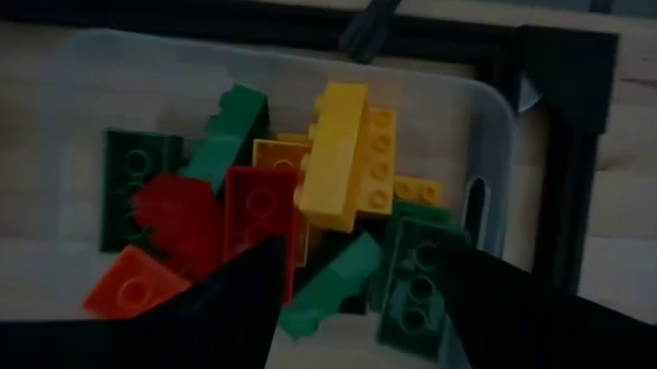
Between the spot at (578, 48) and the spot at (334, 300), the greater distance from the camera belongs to the spot at (578, 48).
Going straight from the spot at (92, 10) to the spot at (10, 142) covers 10 cm.
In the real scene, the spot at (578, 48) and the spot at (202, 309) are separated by 24 cm, point to point.
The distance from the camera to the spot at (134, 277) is 15 cm.
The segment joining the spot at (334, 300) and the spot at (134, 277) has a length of 9 cm.
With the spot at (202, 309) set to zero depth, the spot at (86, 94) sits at 16 cm.
